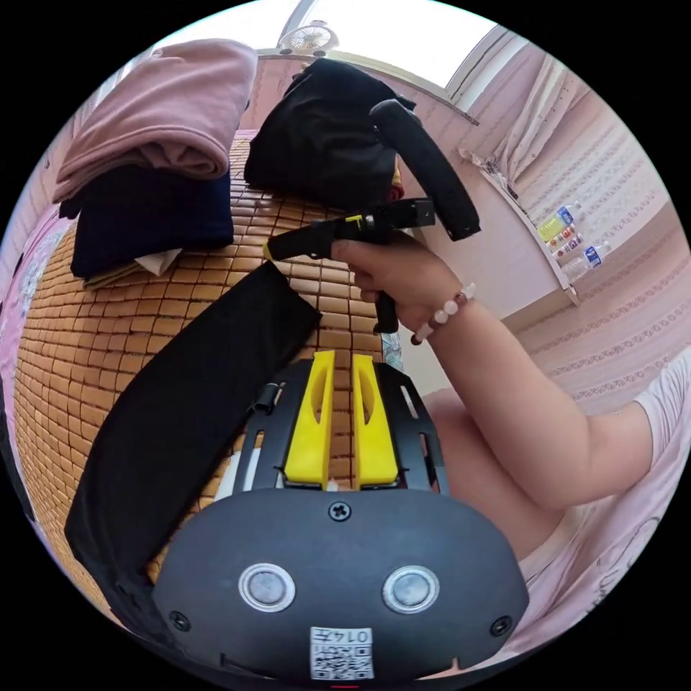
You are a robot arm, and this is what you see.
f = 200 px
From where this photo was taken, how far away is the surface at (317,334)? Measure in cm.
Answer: It's 28.1 cm away.
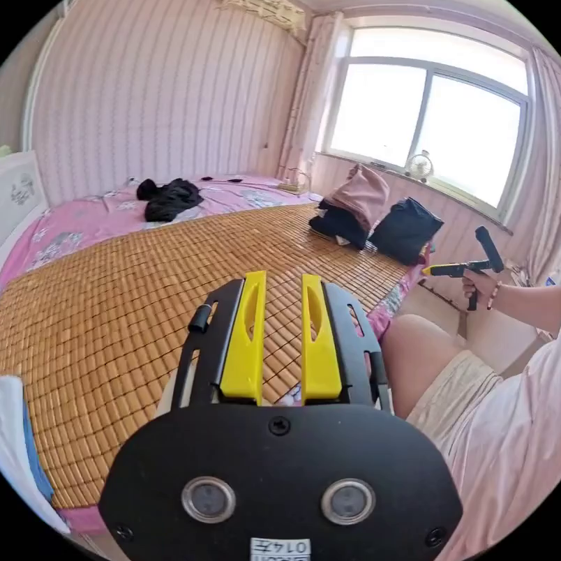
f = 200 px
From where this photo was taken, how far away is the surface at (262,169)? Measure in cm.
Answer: It's 204.3 cm away.
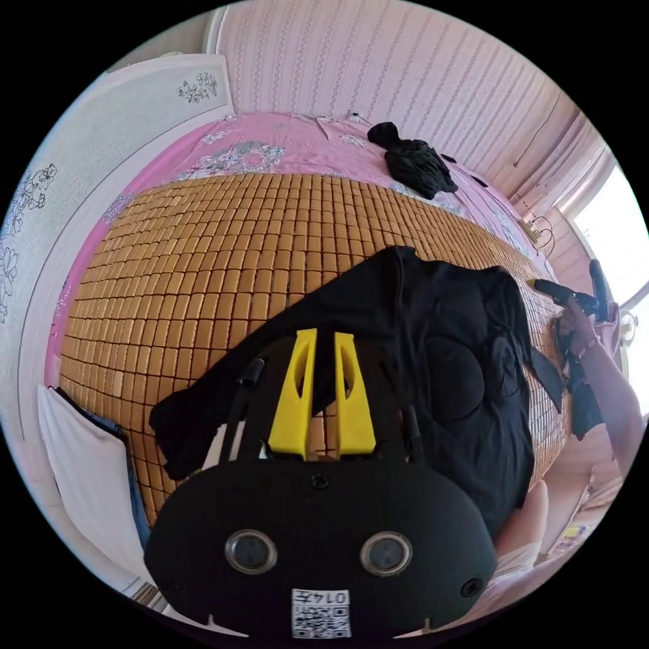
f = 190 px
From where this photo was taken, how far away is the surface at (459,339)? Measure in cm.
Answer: It's 26.5 cm away.
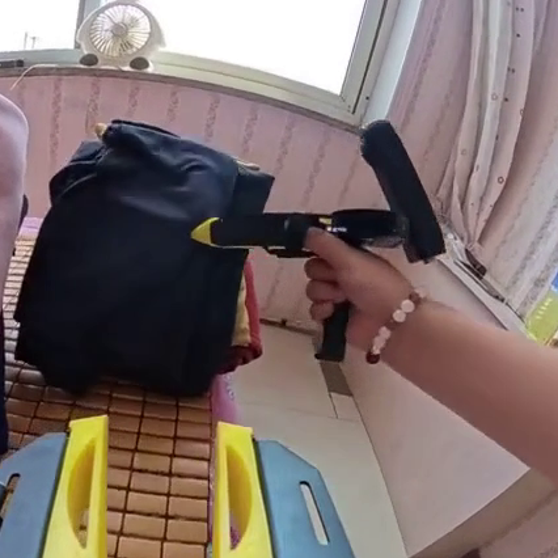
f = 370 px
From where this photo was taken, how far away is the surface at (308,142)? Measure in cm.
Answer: It's 172.8 cm away.
